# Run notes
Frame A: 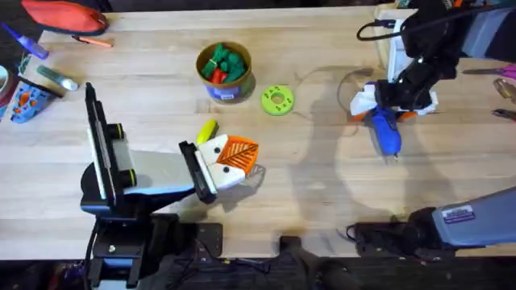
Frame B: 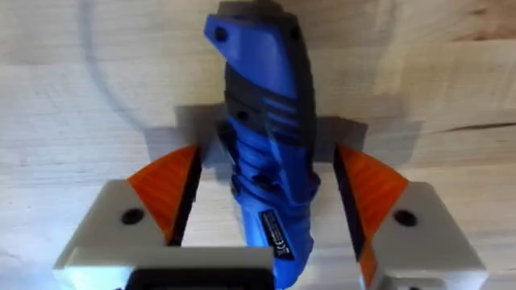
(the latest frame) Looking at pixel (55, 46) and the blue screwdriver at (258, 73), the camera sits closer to the blue screwdriver at (258, 73).
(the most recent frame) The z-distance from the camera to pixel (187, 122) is 19 centimeters.
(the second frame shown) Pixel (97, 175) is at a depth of 21 centimeters.
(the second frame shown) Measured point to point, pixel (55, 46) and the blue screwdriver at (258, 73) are 12 centimeters apart.
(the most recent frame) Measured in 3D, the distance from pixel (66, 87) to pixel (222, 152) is 10 centimeters.
